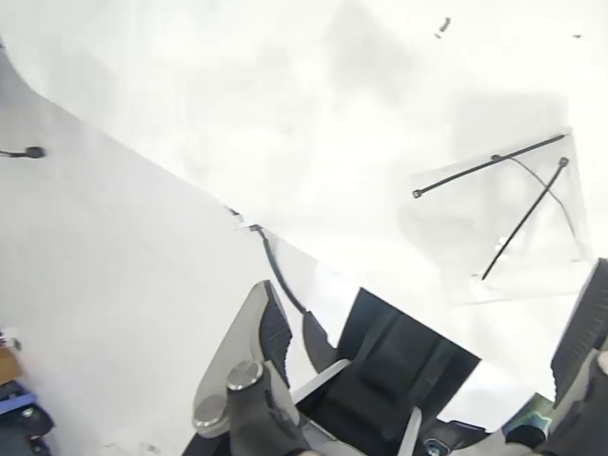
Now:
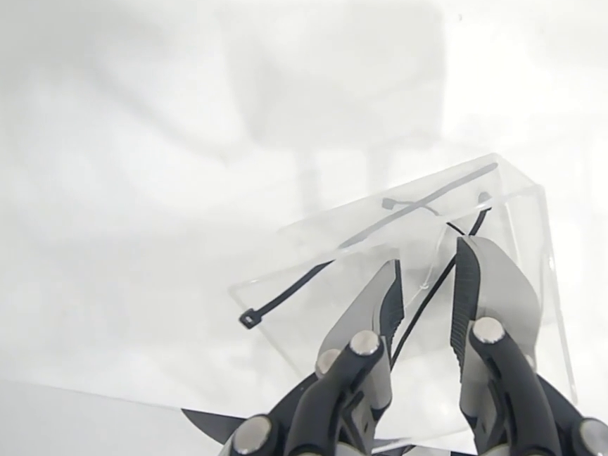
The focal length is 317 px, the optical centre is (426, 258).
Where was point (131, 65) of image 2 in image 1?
[401, 79]
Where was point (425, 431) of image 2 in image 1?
[490, 349]
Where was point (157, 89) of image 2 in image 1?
[408, 91]
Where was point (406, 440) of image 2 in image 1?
[474, 353]
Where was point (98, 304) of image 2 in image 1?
[336, 201]
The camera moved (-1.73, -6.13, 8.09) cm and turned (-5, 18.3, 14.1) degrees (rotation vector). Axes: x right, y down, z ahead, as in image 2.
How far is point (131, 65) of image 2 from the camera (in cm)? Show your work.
Match in image 1: (401, 79)
Lens distortion: small
With the camera's turn undone = (401, 79) rotated by (5, -18.3, -14.1) degrees = (232, 45)
Shift in x = 232 - 131 = 101 px
Pixels from centre = 232 - 426 = -194 px
Depth = (focal length * move right - pixels from centre * move ahead) / shift = (317 * (-1.73) - (-194) * 8.09) / 101 = (-548.41 - (-1569.46)) / 101 = 1021.05 / 101 = 10.1 cm
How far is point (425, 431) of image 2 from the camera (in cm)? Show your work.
Match in image 1: (490, 349)
Lens distortion: small
With the camera's turn undone = (490, 349) rotated by (5, -18.3, -14.1) degrees = (405, 313)
Shift in y = 313 - 431 = -118 px
Pixels from centre = 313 - 258 = 55 px
Depth = (focal length * move down - pixels from centre * move ahead) / shift = (317 * (-6.13) - 55 * 8.09) / (-118) = (-1943.21 - 444.95) / (-118) = -2388.16 / (-118) = 20.2 cm
